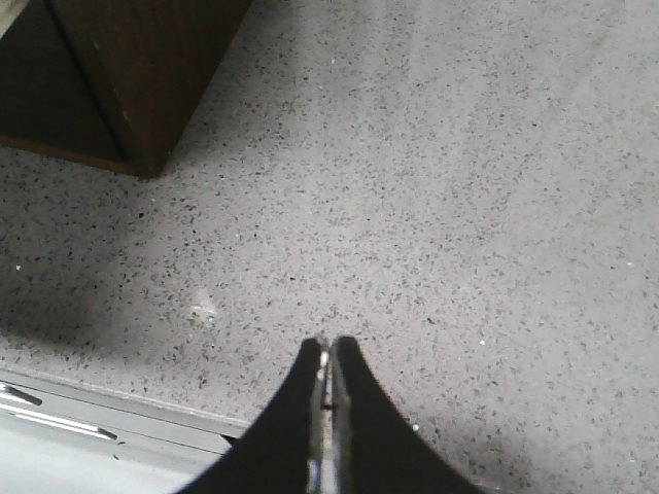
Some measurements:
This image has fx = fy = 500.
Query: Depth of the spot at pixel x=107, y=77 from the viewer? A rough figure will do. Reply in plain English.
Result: In this image, the depth of the spot at pixel x=107, y=77 is roughly 22 cm.
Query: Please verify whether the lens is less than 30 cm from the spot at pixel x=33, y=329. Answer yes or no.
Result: Yes
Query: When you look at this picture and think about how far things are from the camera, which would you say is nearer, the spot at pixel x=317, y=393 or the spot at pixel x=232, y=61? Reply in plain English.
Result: Between the spot at pixel x=317, y=393 and the spot at pixel x=232, y=61, the lens is nearest to the spot at pixel x=317, y=393.
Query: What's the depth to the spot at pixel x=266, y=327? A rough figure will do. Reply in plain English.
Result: The image puts the spot at pixel x=266, y=327 at a depth of 25 cm.
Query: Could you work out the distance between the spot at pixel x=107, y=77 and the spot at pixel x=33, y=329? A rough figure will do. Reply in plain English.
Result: A string stretched from the spot at pixel x=107, y=77 to the spot at pixel x=33, y=329 would measure 12 cm.
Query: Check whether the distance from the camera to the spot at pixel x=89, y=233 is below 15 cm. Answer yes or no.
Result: No
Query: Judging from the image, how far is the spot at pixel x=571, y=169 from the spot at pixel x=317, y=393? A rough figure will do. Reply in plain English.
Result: Going straight from the spot at pixel x=571, y=169 to the spot at pixel x=317, y=393 covers 26 cm.
